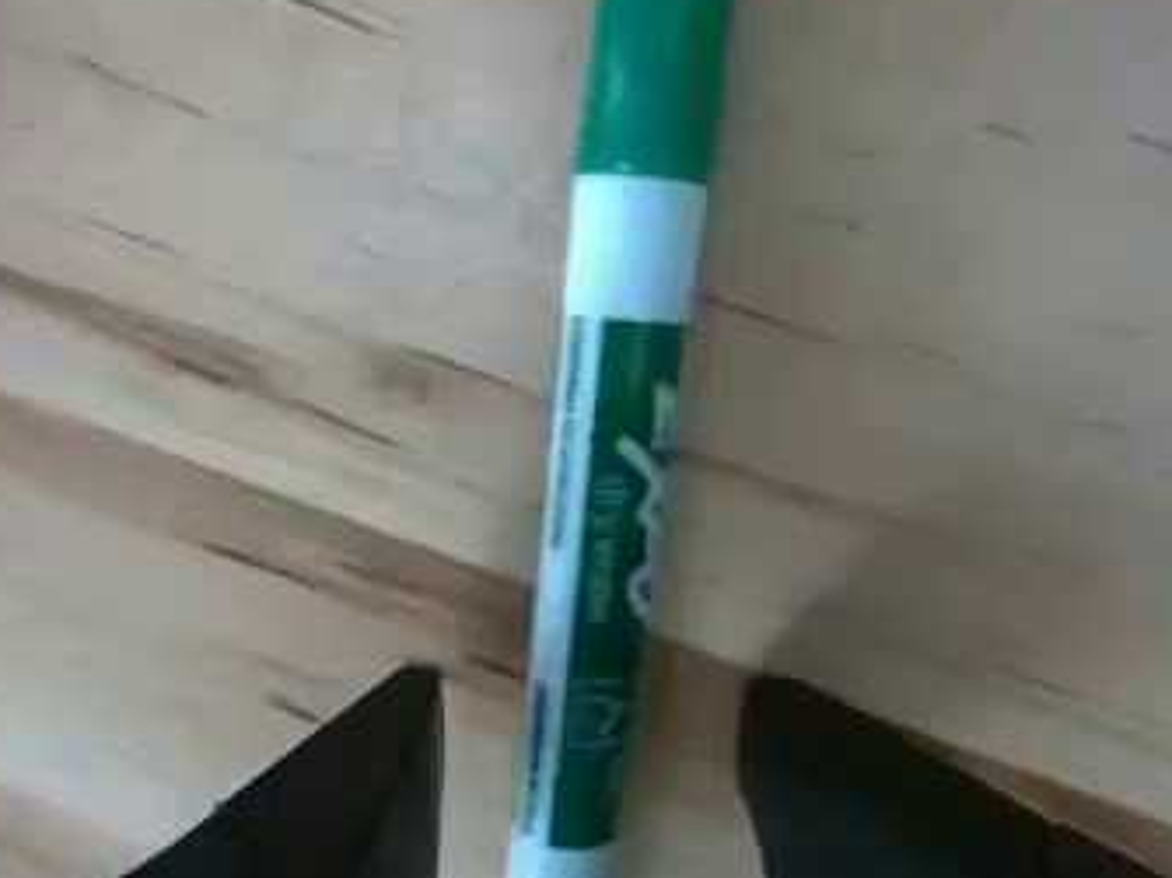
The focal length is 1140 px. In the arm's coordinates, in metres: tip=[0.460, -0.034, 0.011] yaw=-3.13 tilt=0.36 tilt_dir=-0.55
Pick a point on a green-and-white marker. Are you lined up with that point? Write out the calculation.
Green-and-white marker: pixel (613, 494)
Where the gripper would land: (622, 732)
Error right in the image ≈ 0.001 m
Error up in the image ≈ 0.025 m
Image right, in the arm's axes = (cos(yaw), sin(yaw)) = (cos(-3.13), sin(-3.13)) = (-1.000, -0.012)
Image up, in the arm's axes = (-sin(yaw), cos(yaw)) = (0.012, -1.000)
Move = error right · image right + error up · image up = 0.001 · (-1.000, -0.012) + 0.025 · (0.012, -1.000) = (-0.001, -0.025) m
Target = tip + move = (0.460, -0.034) + (-0.001, -0.025) = (0.459, -0.059) m
Length of the move = √((-0.001)² + (-0.025)²) = 0.025 m
Lined up (within 0.02 m)? 0.025 ≥ 0.02, so no
